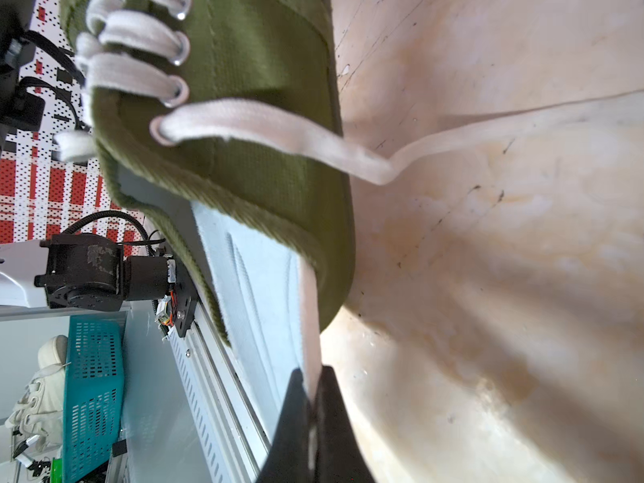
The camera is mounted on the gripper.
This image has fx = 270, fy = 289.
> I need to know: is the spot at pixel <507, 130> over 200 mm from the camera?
No
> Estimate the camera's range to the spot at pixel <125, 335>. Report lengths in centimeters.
69.1 cm
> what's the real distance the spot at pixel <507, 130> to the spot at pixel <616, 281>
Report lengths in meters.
0.065 m
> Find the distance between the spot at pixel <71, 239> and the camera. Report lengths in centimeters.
32.4 cm
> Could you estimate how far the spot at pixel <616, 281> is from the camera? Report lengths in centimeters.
9.6 cm
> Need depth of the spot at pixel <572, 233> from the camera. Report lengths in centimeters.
10.4 cm
